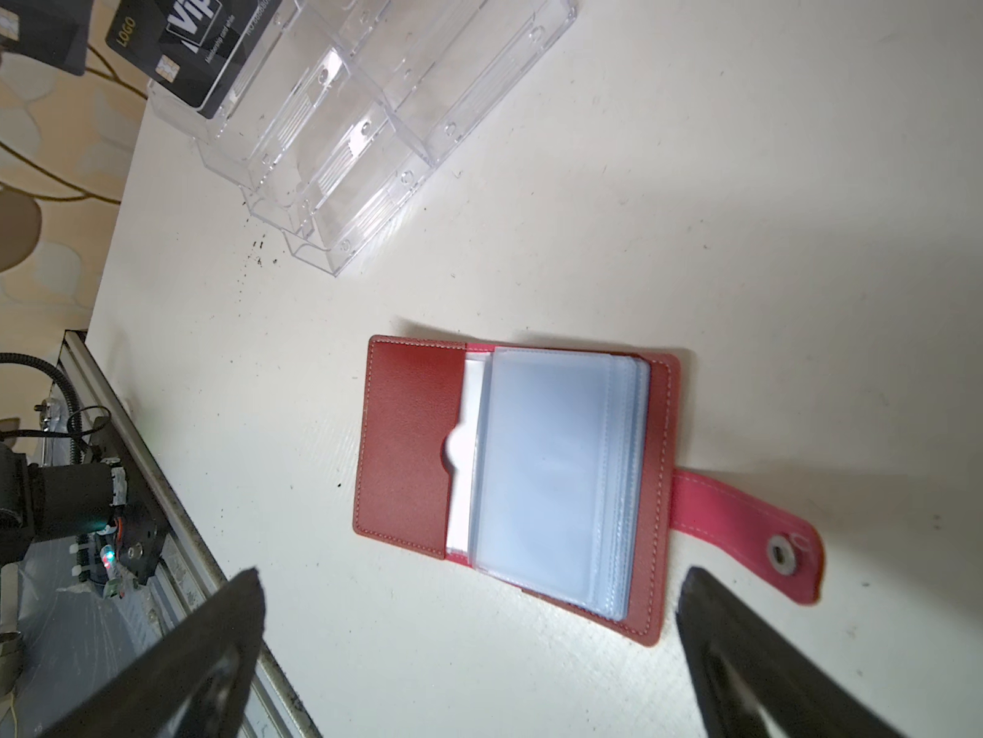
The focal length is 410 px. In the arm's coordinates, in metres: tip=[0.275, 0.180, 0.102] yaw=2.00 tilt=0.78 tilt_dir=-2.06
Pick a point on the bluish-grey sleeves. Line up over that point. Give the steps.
Bluish-grey sleeves: pixel (555, 472)
Spot straight below the gripper: (578, 521)
Gap right in the image ≈ -0.008 m
Gap up in the image ≈ 0.018 m
Image right, in the arm's axes = (cos(yaw), sin(yaw)) = (cos(2.00), sin(2.00)) = (-0.416, 0.909)
Image up, in the arm's axes = (-sin(yaw), cos(yaw)) = (-0.909, -0.416)
Move = gap right * image right + gap up * image up = -0.008 * (-0.416, 0.909) + 0.018 * (-0.909, -0.416) = (-0.013, -0.015) m
Goal = tip + move = (0.275, 0.180) + (-0.013, -0.015) = (0.262, 0.165) m
Length of the move = sqrt((-0.013)^2 + (-0.015)^2) = 0.01985 m
Lined up to begin with (within 0.02 m)? 0.01985 < 0.02, so yes
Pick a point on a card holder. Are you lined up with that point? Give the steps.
Card holder: pixel (408, 448)
Spot straight below the gripper: (578, 521)
Gap right in the image ≈ -0.085 m
Gap up in the image ≈ 0.026 m
Image right, in the arm's axes = (cos(yaw), sin(yaw)) = (cos(2.00), sin(2.00)) = (-0.416, 0.909)
Image up, in the arm's axes = (-sin(yaw), cos(yaw)) = (-0.909, -0.416)
Move = gap right * image right + gap up * image up = -0.085 * (-0.416, 0.909) + 0.026 * (-0.909, -0.416) = (0.012, -0.088) m
Goal = tip + move = (0.275, 0.180) + (0.012, -0.088) = (0.287, 0.092) m
Length of the move = sqrt(0.012^2 + (-0.088)^2) = 0.089 m
Lined up (within 0.02 m)? 0.089 >= 0.02, so no
